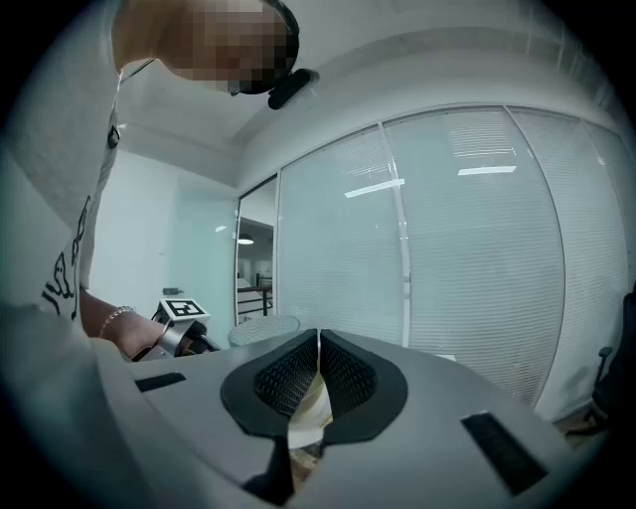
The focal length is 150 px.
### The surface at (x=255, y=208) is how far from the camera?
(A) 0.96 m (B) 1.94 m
(B)

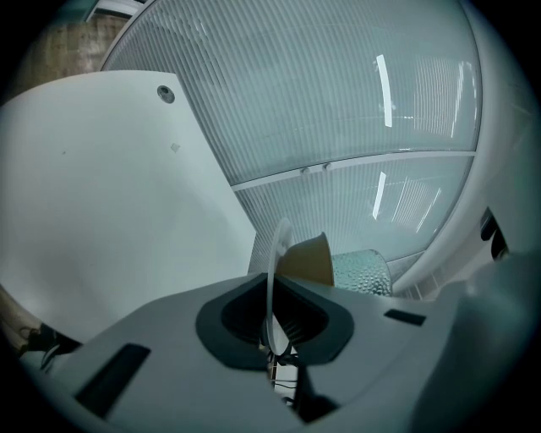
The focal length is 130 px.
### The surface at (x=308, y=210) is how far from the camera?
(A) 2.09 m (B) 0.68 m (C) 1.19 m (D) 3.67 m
(B)

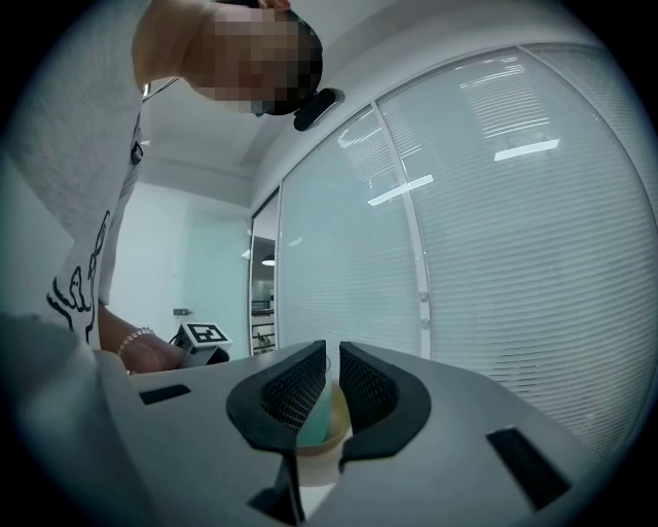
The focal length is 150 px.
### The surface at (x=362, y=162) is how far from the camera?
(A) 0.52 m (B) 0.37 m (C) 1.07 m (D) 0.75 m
(D)

